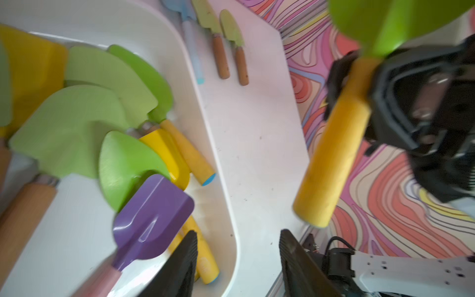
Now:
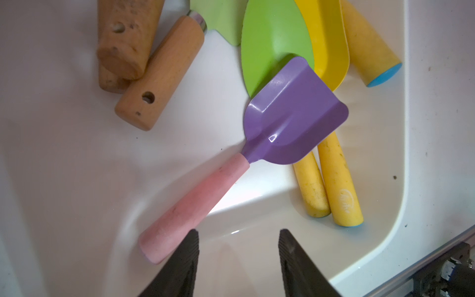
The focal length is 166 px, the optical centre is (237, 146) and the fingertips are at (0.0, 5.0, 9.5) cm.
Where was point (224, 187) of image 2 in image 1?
out of view
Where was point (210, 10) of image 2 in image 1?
[63, 164]
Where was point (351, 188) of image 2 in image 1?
[207, 254]
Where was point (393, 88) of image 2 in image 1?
[217, 183]
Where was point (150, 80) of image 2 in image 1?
out of view
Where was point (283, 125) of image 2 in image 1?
[151, 224]
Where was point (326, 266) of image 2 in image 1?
out of view
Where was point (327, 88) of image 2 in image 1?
[179, 190]
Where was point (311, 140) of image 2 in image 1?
[173, 230]
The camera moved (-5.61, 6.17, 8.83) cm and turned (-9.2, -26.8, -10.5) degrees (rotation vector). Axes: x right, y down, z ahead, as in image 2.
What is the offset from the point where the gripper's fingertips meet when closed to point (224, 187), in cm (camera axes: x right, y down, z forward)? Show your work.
Same point in image 1: out of view, so can't triangulate
Estimated depth ≈ 14.0 cm
Right of the camera ≈ -1.2 cm
Down from the camera ≈ 3.2 cm
Offset = (right, down, depth) − fingertips = (-1.2, 3.2, 14.0) − (0.0, 5.0, 9.5) = (-1.2, -1.8, 4.5) cm
Would closing now pinch that exact spot? no
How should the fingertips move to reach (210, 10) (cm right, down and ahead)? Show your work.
Same point in image 1: (63, 164)
Lens distortion: small, but non-square pixels can throw off triangulation
Estimated depth ≈ 13.0 cm
Right of the camera ≈ -2.2 cm
Down from the camera ≈ -10.0 cm
Offset = (right, down, depth) − fingertips = (-2.2, -10.0, 13.0) − (0.0, 5.0, 9.5) = (-2.2, -15.0, 3.5) cm
Would closing now pinch that exact spot? no
